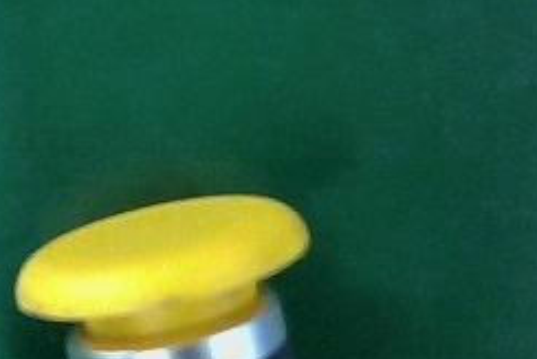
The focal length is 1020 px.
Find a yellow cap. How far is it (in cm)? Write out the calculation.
Pixel: (159, 276)
Opposite edges: (18, 304), (307, 246)
Apparent size = sqrt((307 - 18)**2 + (304 - 246)**2) = 295 px
True size ~ 4.1 cm
Distance from the camera = focal length * true size / apparent size = 1020 * 4.1 / 295 = 14.2 cm
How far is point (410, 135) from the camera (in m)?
0.157
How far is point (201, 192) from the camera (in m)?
0.157
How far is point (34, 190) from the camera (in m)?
0.157
